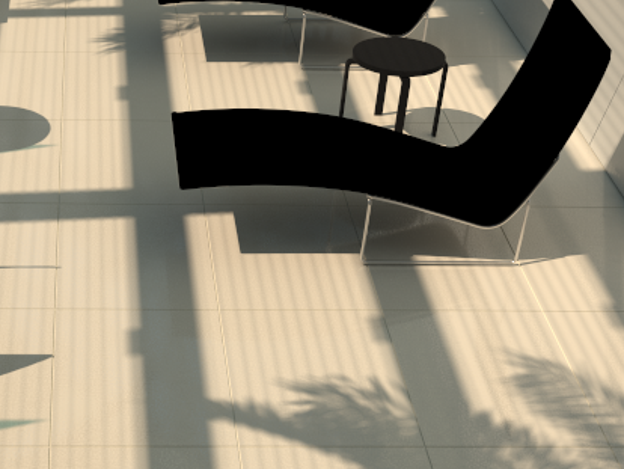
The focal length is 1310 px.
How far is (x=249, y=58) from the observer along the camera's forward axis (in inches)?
380

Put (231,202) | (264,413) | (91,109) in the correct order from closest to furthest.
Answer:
1. (264,413)
2. (231,202)
3. (91,109)

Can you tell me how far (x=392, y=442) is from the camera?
5817 mm

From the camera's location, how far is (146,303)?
6.66 m

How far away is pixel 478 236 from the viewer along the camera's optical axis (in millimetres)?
7594

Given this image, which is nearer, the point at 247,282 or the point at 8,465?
the point at 8,465

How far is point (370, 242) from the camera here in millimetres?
7431

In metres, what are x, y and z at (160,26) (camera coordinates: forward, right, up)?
(10.06, -1.12, 1.49)

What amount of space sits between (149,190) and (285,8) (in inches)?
116

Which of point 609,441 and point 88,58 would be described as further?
point 88,58

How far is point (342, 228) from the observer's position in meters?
7.54

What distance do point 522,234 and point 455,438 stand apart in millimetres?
1662

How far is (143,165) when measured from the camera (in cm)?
804

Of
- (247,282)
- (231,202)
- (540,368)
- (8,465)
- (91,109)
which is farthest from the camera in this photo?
(91,109)

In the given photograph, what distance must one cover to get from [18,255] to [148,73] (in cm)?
262

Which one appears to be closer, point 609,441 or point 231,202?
point 609,441

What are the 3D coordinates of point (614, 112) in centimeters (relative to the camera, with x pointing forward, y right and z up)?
(856, 178, 68)

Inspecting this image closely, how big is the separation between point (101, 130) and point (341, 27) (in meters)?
2.52

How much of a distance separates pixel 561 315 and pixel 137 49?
13.3 feet

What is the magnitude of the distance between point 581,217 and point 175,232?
2.31m

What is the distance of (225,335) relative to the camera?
6.46m

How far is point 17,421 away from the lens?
5685mm

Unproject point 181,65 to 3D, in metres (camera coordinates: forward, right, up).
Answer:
(9.44, -0.91, 1.14)
